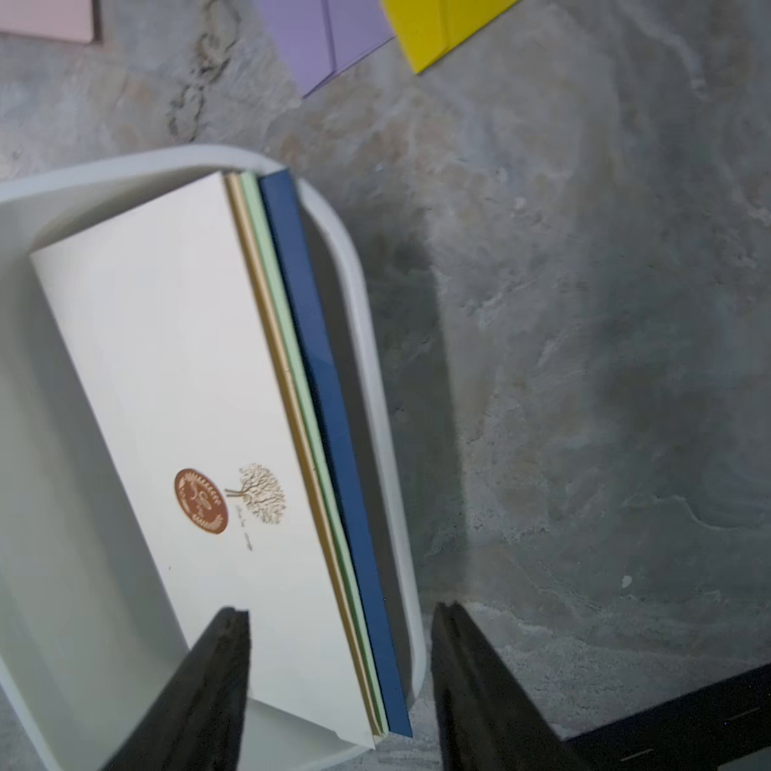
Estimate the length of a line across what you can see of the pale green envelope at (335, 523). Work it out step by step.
Actual size: about 20.8 cm
Endpoints: (246, 171), (386, 724)
Size in the image = sqrt((386 - 246)^2 + (724 - 171)^2) = 570 px
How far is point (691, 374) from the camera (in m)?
0.25
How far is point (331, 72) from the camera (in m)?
0.19
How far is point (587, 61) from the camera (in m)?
0.20
